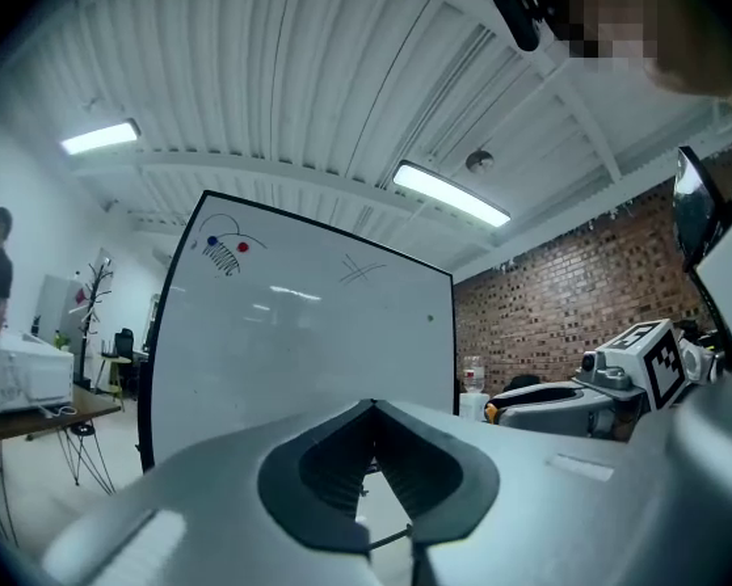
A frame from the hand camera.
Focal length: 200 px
Q1. Not the pixel distance, the real one: how far is the blue magnet seen at (213, 241) from the red magnet seen at (242, 247), in centimeters? Just the number.
A1. 9.4

Q2. the blue magnet seen at (213, 241) further than 100 centimeters from cam
(yes/no)
A2. No

Q3. What's the camera's distance to pixel (488, 342), in centimeters? Just the number.
A3. 222.8

Q4. Find the distance between pixel (290, 261) and the brick wall seen at (545, 313). Give it in centimeters. Just the number.
A4. 233.4

Q5. Nearer to camera: the red magnet seen at (242, 247), or the brick wall seen at (545, 313)?
A5. red magnet

Q6. what is distance of pixel (277, 395) to the camera
Give it in centimeters. Just the number.
A6. 51.7

Q7. distance from camera to pixel (496, 344), in centimeters? Just the number.
A7. 211.6

